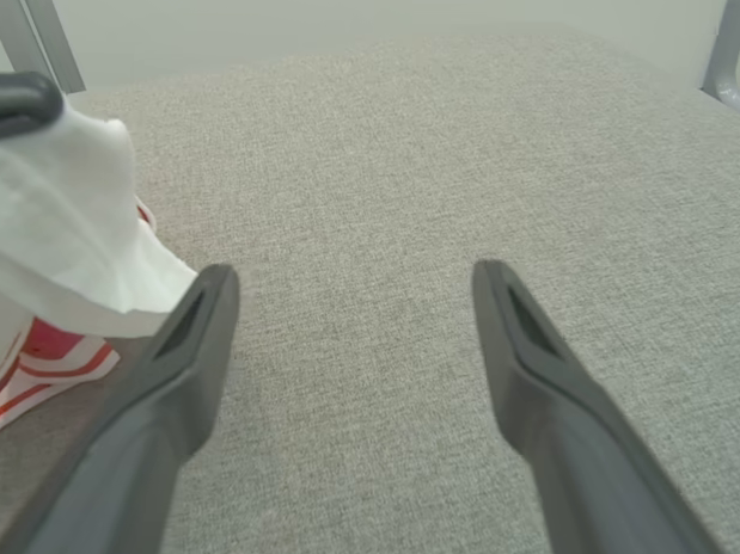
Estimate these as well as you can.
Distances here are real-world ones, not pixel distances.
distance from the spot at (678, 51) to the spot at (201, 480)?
101.5 cm

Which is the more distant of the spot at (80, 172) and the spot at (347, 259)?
the spot at (347, 259)

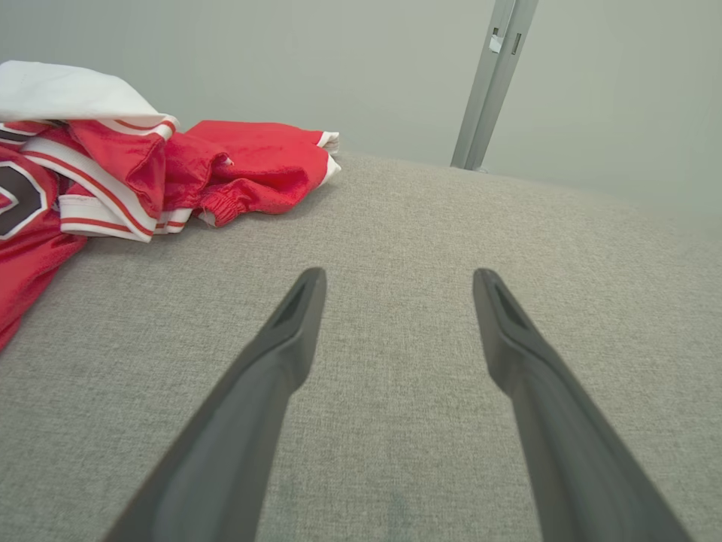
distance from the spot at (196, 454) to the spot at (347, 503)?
12.9 cm

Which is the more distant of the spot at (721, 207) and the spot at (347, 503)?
the spot at (721, 207)

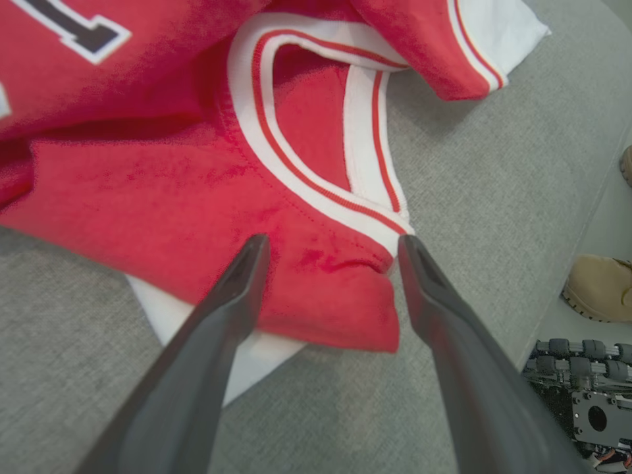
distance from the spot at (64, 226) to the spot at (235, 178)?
5.6 cm

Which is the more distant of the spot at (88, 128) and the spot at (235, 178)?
the spot at (235, 178)

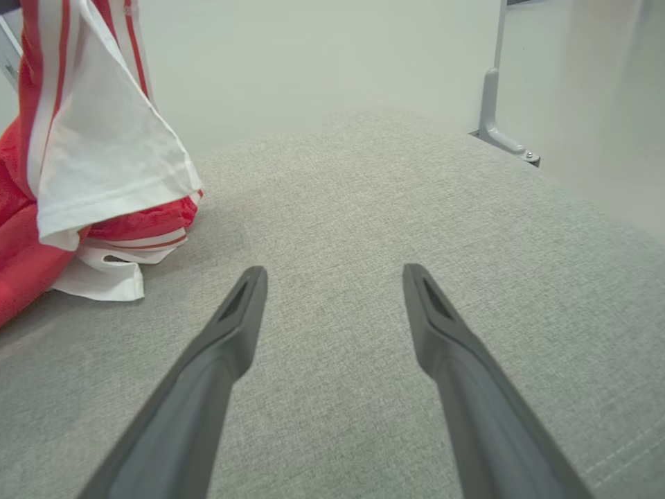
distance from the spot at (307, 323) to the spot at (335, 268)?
4.7 cm

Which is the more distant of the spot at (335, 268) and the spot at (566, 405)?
the spot at (335, 268)

